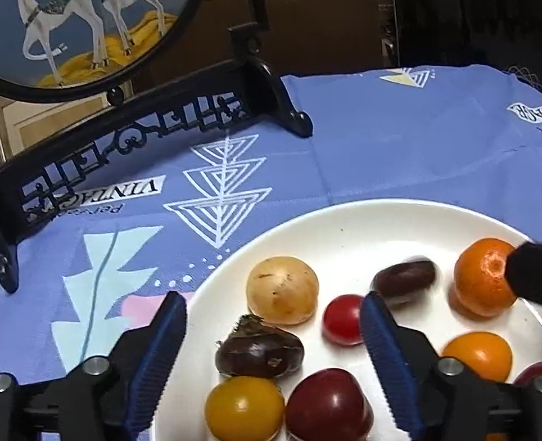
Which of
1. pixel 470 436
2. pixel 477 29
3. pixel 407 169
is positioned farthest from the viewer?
pixel 477 29

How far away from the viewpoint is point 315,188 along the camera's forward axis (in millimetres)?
317

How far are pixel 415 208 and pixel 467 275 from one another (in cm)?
6.7

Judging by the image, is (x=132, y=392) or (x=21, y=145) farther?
(x=21, y=145)

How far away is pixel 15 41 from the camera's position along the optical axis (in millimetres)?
231

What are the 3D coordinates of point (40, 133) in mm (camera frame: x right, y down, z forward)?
(-842, -314, 1030)

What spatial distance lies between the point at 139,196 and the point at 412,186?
27.7 cm

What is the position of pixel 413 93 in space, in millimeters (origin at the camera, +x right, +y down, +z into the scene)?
(208, -185, 451)

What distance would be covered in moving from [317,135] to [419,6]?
80.5 cm

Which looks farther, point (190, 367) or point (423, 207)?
point (423, 207)

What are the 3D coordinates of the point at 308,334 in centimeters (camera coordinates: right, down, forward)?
(2.2, 6.7, 19.5)

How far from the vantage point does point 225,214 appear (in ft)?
1.000

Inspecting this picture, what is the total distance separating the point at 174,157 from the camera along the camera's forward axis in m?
0.408

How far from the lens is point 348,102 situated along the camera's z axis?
453 mm

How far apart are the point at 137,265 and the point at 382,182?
0.748ft

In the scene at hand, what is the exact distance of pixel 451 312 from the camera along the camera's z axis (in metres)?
0.187

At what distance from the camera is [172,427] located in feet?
0.457

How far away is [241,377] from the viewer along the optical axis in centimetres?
14.7

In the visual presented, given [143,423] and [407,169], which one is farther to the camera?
[407,169]

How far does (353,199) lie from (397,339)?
219mm

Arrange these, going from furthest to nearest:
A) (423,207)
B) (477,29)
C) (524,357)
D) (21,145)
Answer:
1. (21,145)
2. (477,29)
3. (423,207)
4. (524,357)

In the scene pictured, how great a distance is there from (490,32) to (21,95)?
4.056 feet

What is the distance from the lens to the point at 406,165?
0.322 meters
